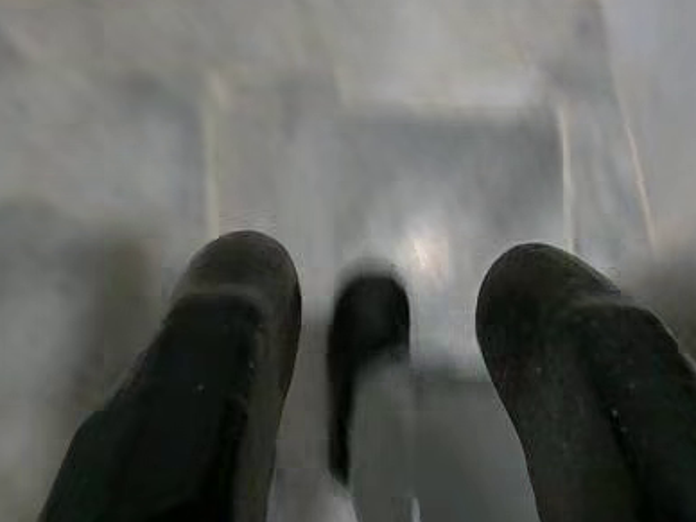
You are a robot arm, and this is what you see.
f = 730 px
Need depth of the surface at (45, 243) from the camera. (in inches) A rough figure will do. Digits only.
24
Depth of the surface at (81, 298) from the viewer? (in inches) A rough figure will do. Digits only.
24
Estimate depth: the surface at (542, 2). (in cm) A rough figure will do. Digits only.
64
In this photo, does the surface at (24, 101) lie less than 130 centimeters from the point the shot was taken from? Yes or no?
yes
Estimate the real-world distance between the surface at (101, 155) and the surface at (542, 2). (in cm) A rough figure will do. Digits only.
41
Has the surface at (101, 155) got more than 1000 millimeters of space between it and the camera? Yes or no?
no
